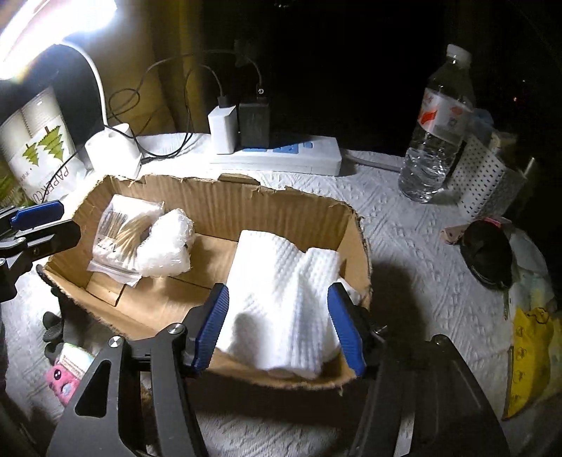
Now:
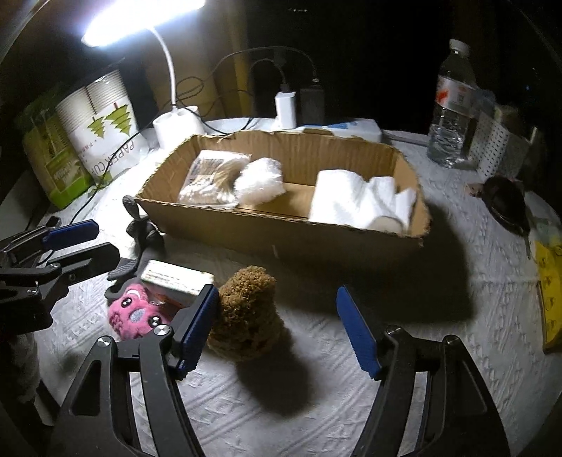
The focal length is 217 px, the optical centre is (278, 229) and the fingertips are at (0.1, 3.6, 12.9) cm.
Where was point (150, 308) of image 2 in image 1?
[75, 384]
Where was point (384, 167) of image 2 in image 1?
[330, 228]
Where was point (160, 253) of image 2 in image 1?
[77, 327]
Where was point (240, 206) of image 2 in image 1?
[148, 276]
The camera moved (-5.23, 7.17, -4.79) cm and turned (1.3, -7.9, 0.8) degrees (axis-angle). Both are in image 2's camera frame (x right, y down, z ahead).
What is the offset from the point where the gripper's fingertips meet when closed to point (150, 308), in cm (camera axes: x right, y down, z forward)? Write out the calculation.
Match in image 1: (75, 384)
Lens distortion: too large to triangulate
Estimated depth ≈ 15.0 cm
Right of the camera ≈ -10.8 cm
Down from the camera ≈ 6.7 cm
From the fingertips = (right, down, depth) − fingertips = (-10.8, 6.7, 15.0) − (0.1, 3.6, 12.9) = (-10.9, 3.1, 2.1) cm
Between the fingers? no
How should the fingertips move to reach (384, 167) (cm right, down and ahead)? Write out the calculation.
Match in image 1: (330, 228)
Lens distortion: too large to triangulate
Estimated depth ≈ 21.6 cm
Right of the camera ≈ 11.9 cm
Down from the camera ≈ -7.0 cm
From the fingertips = (right, down, depth) − fingertips = (11.9, -7.0, 21.6) − (0.1, 3.6, 12.9) = (11.8, -10.6, 8.7) cm
Between the fingers? no
